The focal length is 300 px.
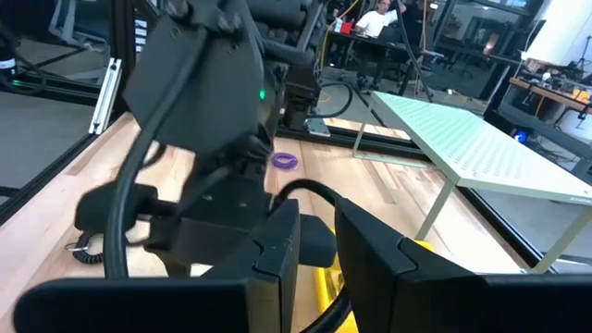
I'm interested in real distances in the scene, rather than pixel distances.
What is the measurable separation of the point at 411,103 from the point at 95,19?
114.37 inches

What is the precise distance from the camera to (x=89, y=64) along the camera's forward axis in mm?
2614

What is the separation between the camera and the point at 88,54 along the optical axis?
9.098 feet

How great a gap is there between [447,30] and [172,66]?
14.557 ft

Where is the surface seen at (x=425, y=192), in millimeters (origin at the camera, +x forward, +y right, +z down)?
(618, 269, 55)

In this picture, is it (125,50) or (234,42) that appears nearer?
(234,42)

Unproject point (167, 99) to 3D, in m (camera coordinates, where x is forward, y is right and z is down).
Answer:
(0.129, -0.055, -0.029)

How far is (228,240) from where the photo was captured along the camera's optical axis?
160mm

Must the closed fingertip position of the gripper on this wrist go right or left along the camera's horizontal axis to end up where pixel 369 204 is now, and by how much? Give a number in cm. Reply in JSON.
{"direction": "right", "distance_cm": 12.1}

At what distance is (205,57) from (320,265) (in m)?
0.164

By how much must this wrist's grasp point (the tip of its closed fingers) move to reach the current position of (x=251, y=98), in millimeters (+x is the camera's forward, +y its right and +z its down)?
(26, -30, -49)

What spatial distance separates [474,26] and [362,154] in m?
3.998

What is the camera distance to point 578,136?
9.819 ft

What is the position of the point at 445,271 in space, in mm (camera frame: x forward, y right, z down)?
(60, 30, 21)

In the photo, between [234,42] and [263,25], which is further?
[263,25]

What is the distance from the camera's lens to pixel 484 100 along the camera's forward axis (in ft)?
12.904

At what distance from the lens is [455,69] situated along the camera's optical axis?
12.828ft

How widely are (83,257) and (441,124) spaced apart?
21.29 inches

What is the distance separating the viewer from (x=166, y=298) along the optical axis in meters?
0.034

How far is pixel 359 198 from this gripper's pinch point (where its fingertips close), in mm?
447

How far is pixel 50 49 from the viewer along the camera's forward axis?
2.631m

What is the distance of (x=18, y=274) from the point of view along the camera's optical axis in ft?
0.943

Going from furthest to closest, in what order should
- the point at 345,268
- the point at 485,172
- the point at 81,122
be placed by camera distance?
the point at 81,122 → the point at 485,172 → the point at 345,268

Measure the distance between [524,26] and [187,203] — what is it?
15.399 feet

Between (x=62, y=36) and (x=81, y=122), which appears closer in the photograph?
(x=81, y=122)

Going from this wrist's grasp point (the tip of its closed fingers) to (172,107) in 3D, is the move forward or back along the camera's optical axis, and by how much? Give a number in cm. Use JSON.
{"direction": "forward", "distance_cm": 2.2}

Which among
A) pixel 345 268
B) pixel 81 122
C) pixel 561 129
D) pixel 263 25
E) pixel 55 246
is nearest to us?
pixel 345 268
